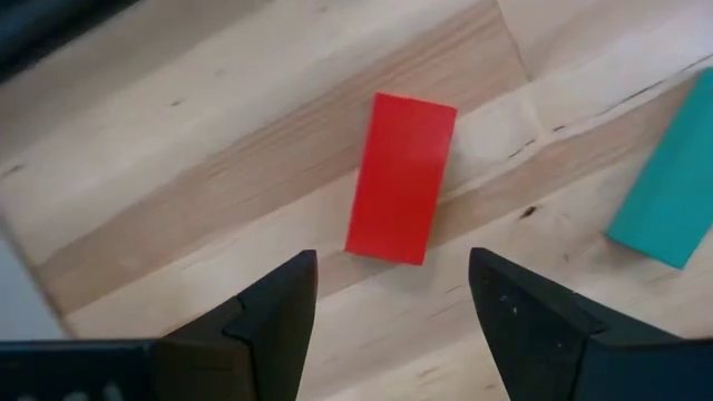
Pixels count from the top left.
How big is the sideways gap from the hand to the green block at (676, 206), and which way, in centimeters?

11.2 right

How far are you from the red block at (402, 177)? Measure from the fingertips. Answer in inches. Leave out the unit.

1.5

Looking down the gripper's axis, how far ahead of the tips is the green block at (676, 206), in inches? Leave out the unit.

1.4

